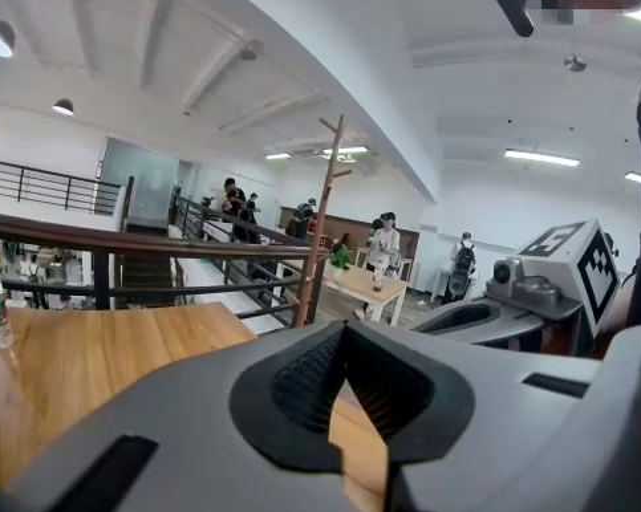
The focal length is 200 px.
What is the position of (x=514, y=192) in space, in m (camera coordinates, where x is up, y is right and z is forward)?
(1.087, 3.711, 2.677)

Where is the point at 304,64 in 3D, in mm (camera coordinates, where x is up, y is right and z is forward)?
(1069, -125, 827)

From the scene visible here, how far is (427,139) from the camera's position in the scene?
7.577 ft

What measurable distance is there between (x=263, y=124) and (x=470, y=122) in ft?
14.046

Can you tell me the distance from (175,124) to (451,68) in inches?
229.96

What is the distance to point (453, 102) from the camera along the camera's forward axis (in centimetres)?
192.9

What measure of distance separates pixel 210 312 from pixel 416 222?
407.7 centimetres

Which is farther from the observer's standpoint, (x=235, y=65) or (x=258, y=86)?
(x=258, y=86)

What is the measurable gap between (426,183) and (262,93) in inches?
133.79

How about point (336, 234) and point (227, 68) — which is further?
point (336, 234)

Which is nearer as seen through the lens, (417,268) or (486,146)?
(486,146)

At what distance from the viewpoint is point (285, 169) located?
5204mm

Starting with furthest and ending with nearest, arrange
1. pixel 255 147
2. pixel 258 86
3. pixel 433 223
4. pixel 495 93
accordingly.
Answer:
pixel 255 147
pixel 433 223
pixel 258 86
pixel 495 93

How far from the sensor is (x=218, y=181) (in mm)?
4920

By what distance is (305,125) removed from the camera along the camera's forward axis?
3.679 metres

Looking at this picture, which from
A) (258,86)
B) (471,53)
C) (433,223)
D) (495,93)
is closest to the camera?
(471,53)

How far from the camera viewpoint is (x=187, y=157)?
4.450 meters

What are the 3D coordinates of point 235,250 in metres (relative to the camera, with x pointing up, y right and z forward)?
(0.021, -0.404, 0.936)

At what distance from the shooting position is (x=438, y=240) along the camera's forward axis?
363.9cm

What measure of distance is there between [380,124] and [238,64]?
110.78 inches

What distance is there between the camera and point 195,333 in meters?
0.611

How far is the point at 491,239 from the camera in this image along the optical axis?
9.947 ft

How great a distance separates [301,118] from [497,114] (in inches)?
137.10
